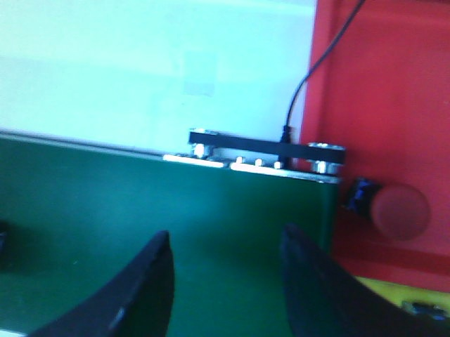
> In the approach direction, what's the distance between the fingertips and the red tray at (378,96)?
Approx. 20.7 centimetres.
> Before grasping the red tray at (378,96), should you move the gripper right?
yes
